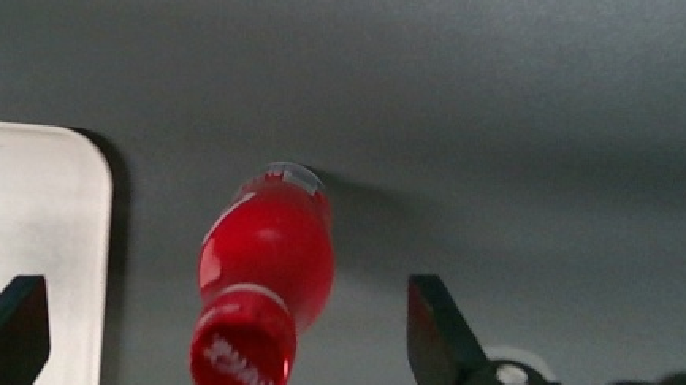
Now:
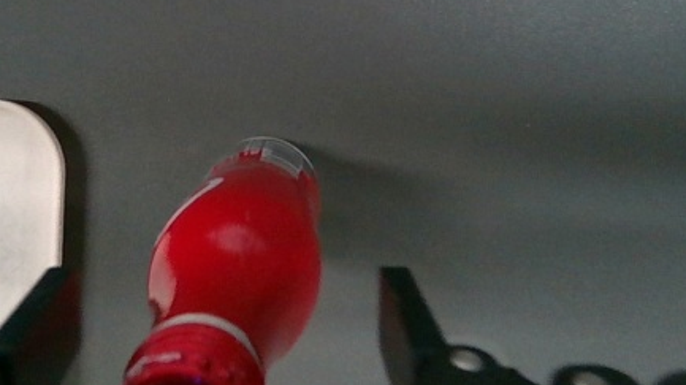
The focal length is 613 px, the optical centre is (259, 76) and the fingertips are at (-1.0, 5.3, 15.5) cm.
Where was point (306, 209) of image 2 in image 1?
[321, 220]
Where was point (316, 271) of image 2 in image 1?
[330, 267]
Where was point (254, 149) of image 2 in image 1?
[276, 172]
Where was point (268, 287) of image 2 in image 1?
[295, 273]
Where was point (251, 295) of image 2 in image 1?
[283, 275]
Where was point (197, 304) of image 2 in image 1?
[245, 277]
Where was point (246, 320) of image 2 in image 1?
[281, 291]
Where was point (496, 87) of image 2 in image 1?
[484, 123]
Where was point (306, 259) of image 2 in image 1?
[322, 257]
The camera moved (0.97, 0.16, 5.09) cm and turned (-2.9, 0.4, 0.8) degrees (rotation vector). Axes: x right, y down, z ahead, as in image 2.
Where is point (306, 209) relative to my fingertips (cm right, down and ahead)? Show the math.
Same point in image 1: (321, 220)
Lens distortion: small
With the camera's turn undone = (321, 220) rotated by (2.9, -0.4, -0.8) degrees = (318, 187)
Disparity in y = 187 - 209 = -22 px
Pixels from centre = 187 - 76 = 111 px
Depth = (focal length * move down - pixels from centre * move ahead) / disparity = (613 * 0.16 - 111 * 5.09) / (-22) = (98.08 - 564.99) / (-22) = -466.91 / (-22) = 21.2 cm
Right of the camera = (x - centre x) * depth / focal length = (306 - 259) * 21.2 / 613 = 1.6 cm
Down from the camera = (y - centre y) * depth / focal length = (209 - 76) * 21.2 / 613 = 4.6 cm
From the fingertips = (right, down, depth) - fingertips = (1.6, 4.6, 21.2) - (-1.0, 5.3, 15.5) = (2.6, -0.7, 5.7) cm
Is that point where the fingertips would close? no
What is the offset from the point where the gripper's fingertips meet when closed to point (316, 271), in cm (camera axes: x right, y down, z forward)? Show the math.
Same point in image 1: (330, 267)
Lens distortion: small
With the camera's turn undone = (330, 267) rotated by (2.9, -0.4, -0.8) degrees = (327, 232)
Disparity in y = 232 - 271 = -39 px
Pixels from centre = 232 - 76 = 156 px
Depth = (focal length * move down - pixels from centre * move ahead) / disparity = (613 * 0.16 - 156 * 5.09) / (-39) = (98.08 - 794.04) / (-39) = -695.96 / (-39) = 17.8 cm
Right of the camera = (x - centre x) * depth / focal length = (316 - 259) * 17.8 / 613 = 1.7 cm
Down from the camera = (y - centre y) * depth / focal length = (271 - 76) * 17.8 / 613 = 5.7 cm
From the fingertips = (right, down, depth) - fingertips = (1.7, 5.7, 17.8) - (-1.0, 5.3, 15.5) = (2.7, 0.4, 2.3) cm
Is that point where the fingertips would close? no
